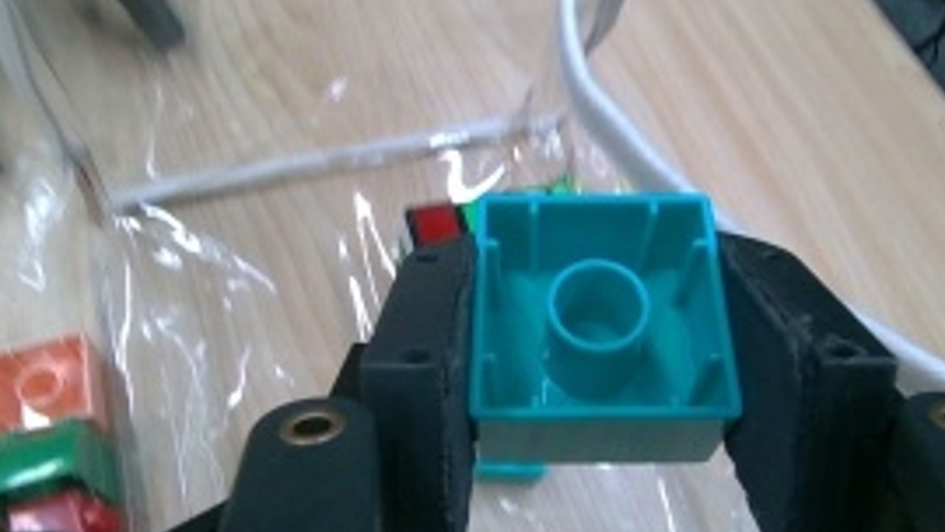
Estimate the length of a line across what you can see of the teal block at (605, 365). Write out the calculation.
Actual span ~ 3.3 cm
Edge pixels: (605, 197), (605, 460)
Span in the image = 460 - 197 = 263 px
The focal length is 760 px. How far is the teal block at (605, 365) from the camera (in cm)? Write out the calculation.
Depth = focal length * actual span / span in the image = 760 * 3.3 / 263 = 9.5 cm
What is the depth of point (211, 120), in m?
0.34
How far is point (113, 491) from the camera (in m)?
0.25
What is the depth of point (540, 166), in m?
0.36
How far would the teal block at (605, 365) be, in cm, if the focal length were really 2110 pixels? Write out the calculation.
Depth = focal length * actual span / span in the image = 2110 * 3.3 / 263 = 26.5 cm
